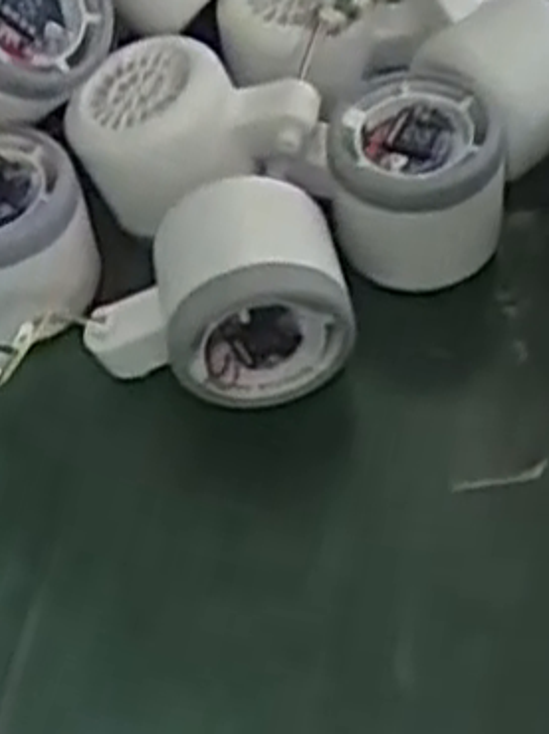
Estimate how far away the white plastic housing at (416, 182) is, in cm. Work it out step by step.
Edges: (411, 69), (411, 293)
Real size ≈ 7.7 cm
Size in the image = 293 − 69 = 224 px
Focal length ≈ 1350 px
Distance from the camera = focal length × real size / size in the image = 1350 × 7.7 / 224 = 46.4 cm
